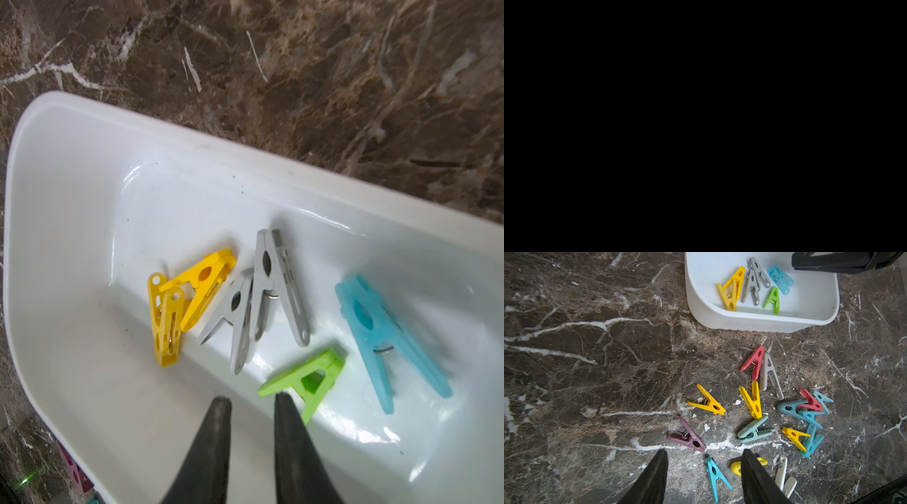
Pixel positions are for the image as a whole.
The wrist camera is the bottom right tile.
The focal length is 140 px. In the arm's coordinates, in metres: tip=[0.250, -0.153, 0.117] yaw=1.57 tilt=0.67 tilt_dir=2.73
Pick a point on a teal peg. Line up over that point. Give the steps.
Teal peg: at (716, 474)
Spot straight below the gripper: (680, 427)
Error right in the picture ≈ 0.049 m
Error up in the picture ≈ -0.060 m
Picture right, in the arm's axes = (cos(yaw), sin(yaw)) = (cos(1.57), sin(1.57)) = (0.001, 1.000)
Picture up, in the arm's axes = (-sin(yaw), cos(yaw)) = (-1.000, 0.001)
Move = error right × picture right + error up × picture up = 0.049 × (0.001, 1.000) + (-0.060) × (-1.000, 0.001) = (0.060, 0.049) m
Goal = tip + move = (0.250, -0.153) + (0.060, 0.049) = (0.310, -0.104) m
Length of the move = √(0.060² + 0.049²) = 0.077 m
Already lined up (within 0.02 m)? 0.077 ≥ 0.02, so no
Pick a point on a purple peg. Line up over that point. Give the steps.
Purple peg: at (689, 438)
Spot straight below the gripper: (680, 427)
Error right in the picture ≈ 0.010 m
Error up in the picture ≈ -0.013 m
Picture right, in the arm's axes = (cos(yaw), sin(yaw)) = (cos(1.57), sin(1.57)) = (0.001, 1.000)
Picture up, in the arm's axes = (-sin(yaw), cos(yaw)) = (-1.000, 0.001)
Move = error right × picture right + error up × picture up = 0.010 × (0.001, 1.000) + (-0.013) × (-1.000, 0.001) = (0.013, 0.010) m
Goal = tip + move = (0.250, -0.153) + (0.013, 0.010) = (0.263, -0.143) m
Length of the move = √(0.013² + 0.010²) = 0.016 m
Already lined up (within 0.02 m)? 0.016 < 0.02, so yes
